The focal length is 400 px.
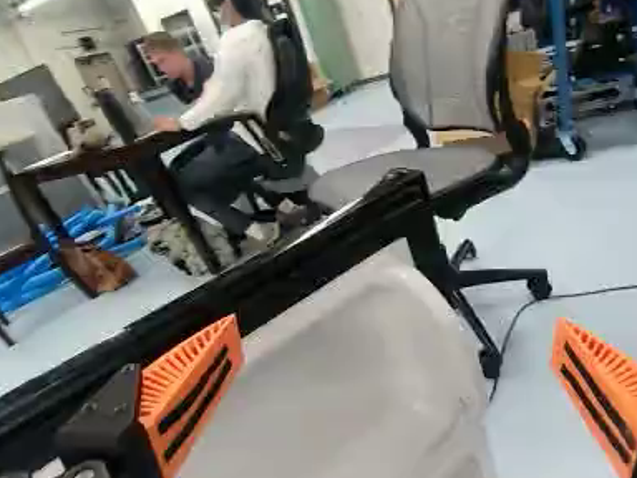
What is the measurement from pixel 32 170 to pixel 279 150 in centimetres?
147.9

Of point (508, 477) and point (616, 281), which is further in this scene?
point (616, 281)

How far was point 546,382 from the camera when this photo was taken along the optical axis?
95.1 centimetres

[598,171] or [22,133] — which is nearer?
[598,171]

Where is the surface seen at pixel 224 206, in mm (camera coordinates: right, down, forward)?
(-475, -168, 2223)

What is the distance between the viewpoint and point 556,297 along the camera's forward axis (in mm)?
1190

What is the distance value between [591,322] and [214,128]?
5.706 ft

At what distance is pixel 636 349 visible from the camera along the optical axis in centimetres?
92.0

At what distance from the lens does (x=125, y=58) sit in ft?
24.394

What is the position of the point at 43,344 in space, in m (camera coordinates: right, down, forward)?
(-1.401, 0.552, 2.358)

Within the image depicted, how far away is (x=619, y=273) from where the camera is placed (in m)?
1.169

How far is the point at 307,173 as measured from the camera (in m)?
2.203

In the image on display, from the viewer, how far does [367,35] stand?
257.10 inches

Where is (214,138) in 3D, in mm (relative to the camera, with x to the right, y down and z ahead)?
(-487, -487, 2065)

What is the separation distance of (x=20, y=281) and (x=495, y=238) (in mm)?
2957

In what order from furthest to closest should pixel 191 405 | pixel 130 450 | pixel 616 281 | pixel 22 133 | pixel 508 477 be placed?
pixel 22 133, pixel 616 281, pixel 508 477, pixel 191 405, pixel 130 450

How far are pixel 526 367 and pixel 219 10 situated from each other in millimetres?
1882

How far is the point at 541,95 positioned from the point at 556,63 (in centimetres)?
33.6

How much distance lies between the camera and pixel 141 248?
10.828 ft

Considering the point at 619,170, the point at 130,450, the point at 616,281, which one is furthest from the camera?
the point at 619,170

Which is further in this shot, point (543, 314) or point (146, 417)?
point (543, 314)

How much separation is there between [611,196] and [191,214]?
6.721ft

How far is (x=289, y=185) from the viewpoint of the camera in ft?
7.138
